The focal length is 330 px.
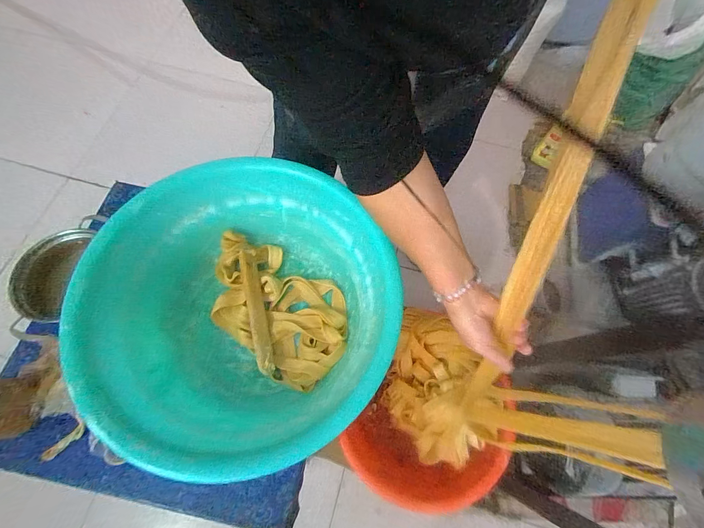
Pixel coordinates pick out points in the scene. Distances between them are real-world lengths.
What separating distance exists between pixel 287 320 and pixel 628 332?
926 mm

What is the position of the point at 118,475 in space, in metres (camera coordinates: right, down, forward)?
(-0.337, 0.305, 0.477)

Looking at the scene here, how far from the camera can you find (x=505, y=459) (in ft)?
2.404

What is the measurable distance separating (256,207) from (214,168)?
9.1 cm

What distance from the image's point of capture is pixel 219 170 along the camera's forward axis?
0.521 m

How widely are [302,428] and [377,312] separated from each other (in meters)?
0.175

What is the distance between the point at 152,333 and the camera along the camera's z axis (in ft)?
1.666

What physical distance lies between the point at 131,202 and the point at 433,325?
0.637m

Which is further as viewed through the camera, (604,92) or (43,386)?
(43,386)

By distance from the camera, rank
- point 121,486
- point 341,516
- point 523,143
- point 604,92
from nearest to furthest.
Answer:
point 604,92 < point 121,486 < point 341,516 < point 523,143

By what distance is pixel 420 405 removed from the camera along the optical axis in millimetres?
728

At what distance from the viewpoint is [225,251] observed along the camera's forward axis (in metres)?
0.583

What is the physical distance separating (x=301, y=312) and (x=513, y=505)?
2.583ft

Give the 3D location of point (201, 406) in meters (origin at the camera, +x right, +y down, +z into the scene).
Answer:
(-0.218, 0.206, 0.479)

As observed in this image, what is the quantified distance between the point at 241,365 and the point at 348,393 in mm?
241

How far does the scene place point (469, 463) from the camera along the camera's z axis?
2.492 ft

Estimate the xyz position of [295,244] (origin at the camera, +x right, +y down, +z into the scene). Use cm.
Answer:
(-10.8, -3.7, 63.1)

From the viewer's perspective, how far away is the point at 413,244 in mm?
414

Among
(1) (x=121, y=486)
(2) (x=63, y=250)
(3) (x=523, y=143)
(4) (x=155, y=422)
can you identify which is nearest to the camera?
(4) (x=155, y=422)

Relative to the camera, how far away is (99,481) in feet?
1.530

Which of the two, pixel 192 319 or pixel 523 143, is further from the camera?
pixel 523 143

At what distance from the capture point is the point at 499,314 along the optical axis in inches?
17.96
